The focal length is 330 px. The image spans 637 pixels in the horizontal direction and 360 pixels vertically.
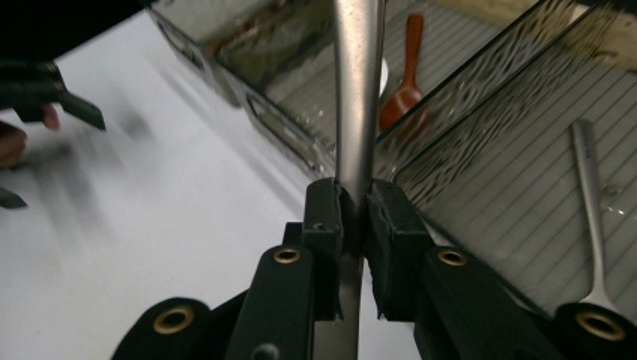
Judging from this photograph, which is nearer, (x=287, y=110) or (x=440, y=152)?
(x=440, y=152)

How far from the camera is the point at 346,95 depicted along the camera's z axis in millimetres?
83

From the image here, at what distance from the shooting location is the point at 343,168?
8.8 cm

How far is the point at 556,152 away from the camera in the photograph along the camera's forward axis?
9.26 inches

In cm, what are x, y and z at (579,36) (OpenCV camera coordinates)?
(17.7, -9.7, 22.0)

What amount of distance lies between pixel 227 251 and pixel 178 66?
262mm

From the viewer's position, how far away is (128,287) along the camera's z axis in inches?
9.82

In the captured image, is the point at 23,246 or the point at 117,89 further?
the point at 117,89

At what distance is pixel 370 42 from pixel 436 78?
24.6 centimetres

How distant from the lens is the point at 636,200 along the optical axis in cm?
20.8

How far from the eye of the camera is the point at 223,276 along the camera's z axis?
237 mm

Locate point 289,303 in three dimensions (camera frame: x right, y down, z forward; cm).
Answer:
(-0.5, 2.1, 5.5)

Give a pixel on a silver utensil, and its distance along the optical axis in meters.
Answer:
[589, 195], 0.214 meters

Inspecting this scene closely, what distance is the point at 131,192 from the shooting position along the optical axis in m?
0.301

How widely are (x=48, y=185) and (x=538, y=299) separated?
1.416 feet

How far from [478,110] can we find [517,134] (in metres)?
0.095

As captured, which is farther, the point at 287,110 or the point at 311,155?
the point at 287,110

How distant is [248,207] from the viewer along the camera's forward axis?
0.264m
